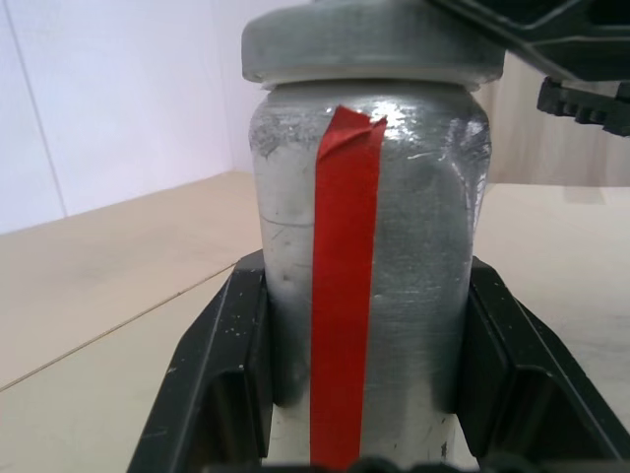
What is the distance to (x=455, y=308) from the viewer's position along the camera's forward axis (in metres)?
0.068

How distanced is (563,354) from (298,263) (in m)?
0.045

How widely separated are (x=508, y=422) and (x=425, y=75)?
0.188ft

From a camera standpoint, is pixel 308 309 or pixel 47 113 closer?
pixel 308 309

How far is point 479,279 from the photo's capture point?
0.075 metres

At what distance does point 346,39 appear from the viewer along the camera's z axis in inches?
2.21

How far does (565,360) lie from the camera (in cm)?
6.1

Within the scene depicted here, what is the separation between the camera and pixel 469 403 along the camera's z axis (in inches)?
2.78

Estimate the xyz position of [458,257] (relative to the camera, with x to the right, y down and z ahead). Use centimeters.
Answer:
(2.4, 0.3, 6.5)

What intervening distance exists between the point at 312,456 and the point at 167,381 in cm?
3.2

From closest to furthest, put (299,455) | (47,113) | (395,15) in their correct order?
(395,15), (299,455), (47,113)

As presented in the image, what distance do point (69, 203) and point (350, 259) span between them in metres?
0.722

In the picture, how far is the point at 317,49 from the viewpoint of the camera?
0.058 meters

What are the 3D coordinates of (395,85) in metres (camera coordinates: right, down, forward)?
(0.012, -0.023, 0.059)

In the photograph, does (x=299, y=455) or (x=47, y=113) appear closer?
(x=299, y=455)

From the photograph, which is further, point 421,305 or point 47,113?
point 47,113

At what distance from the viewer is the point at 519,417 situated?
6.2 cm

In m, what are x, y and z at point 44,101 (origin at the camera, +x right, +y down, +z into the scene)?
(-0.426, -0.215, 0.600)

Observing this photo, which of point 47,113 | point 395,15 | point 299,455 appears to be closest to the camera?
point 395,15

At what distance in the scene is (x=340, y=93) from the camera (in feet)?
0.196

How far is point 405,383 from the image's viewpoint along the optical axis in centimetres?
6.9
